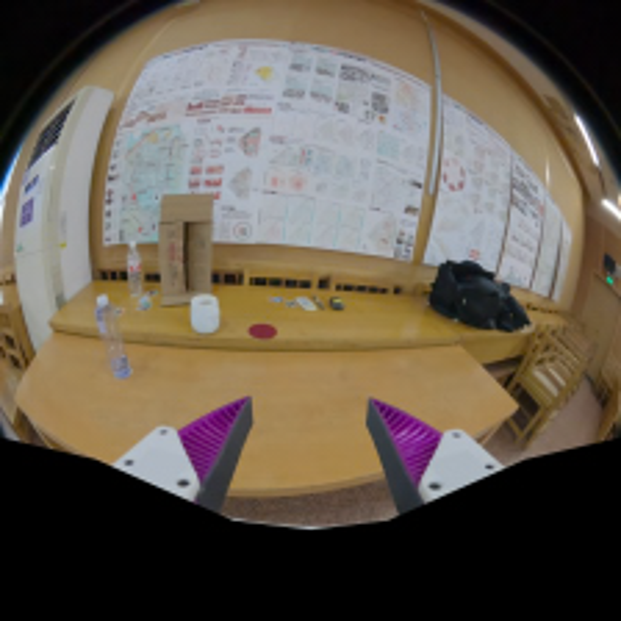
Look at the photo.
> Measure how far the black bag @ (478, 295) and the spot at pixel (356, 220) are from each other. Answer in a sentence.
Going straight from the black bag @ (478, 295) to the spot at pixel (356, 220) covers 27.7 inches.
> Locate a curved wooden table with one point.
(306, 389)
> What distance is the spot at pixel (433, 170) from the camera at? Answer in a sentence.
Measured from the camera, the spot at pixel (433, 170) is 41.0 inches away.
